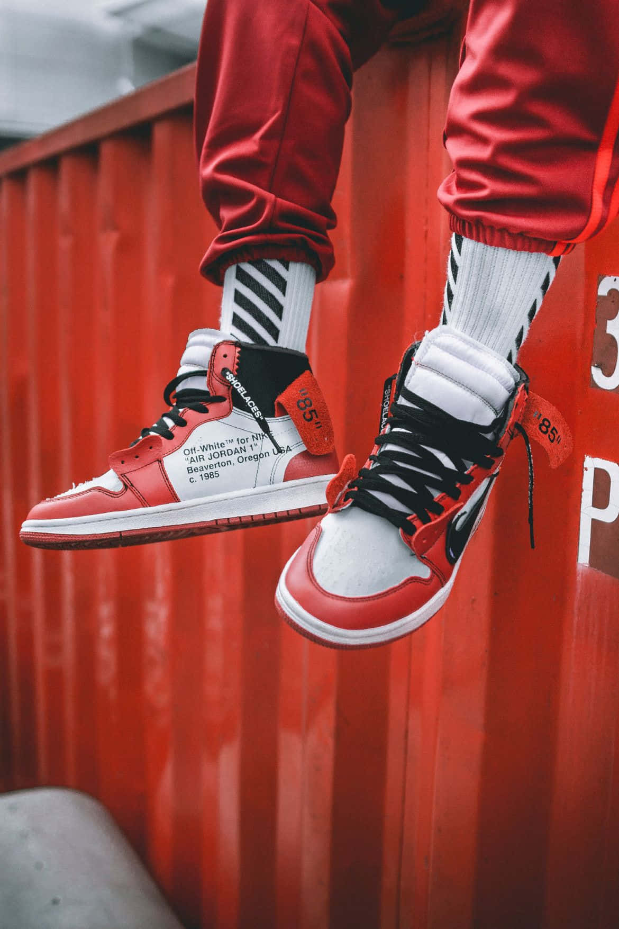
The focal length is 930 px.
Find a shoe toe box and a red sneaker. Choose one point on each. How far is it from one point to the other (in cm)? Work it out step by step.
Shoe toe box: at (351, 586), depth ≈ 74.6 cm
Red sneaker: at (415, 496), depth ≈ 75.6 cm
Offset across the image ≈ 8.9 cm
Depth offset = 75.6 − 74.6 = 1.0 cm
Distance = √(offset across the image² + depth offset²) = √(8.9² + 1.0²) = 9.0 cm
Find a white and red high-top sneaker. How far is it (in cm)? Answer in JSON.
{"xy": [206, 455], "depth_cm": 87.4}
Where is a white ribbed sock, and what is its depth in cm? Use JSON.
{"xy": [494, 292], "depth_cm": 71.3}
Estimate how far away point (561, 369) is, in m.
0.928
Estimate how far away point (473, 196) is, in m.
0.673
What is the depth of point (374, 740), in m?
1.161
